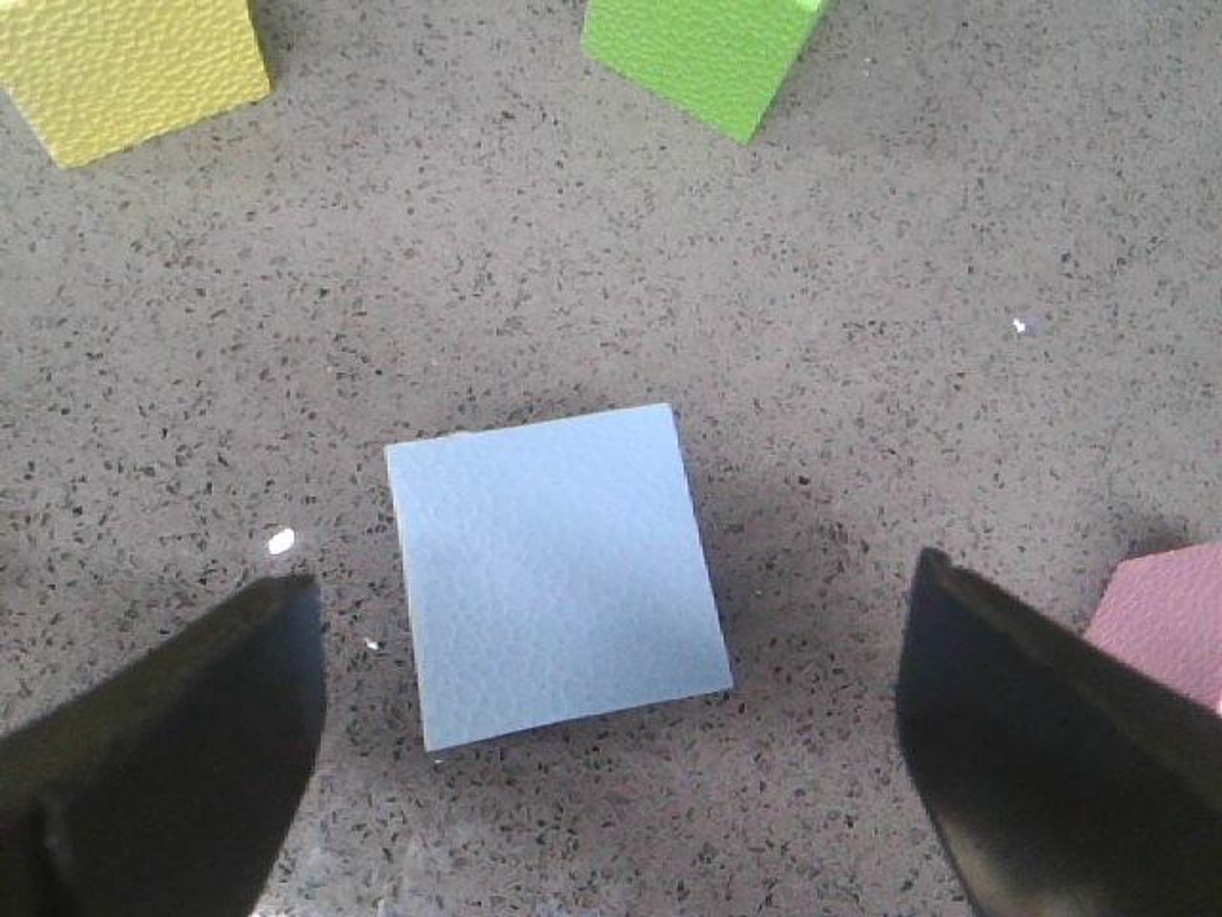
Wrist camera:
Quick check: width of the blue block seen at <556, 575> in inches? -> About 2.3 inches across.
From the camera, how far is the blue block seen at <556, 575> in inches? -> About 7.2 inches from the camera.
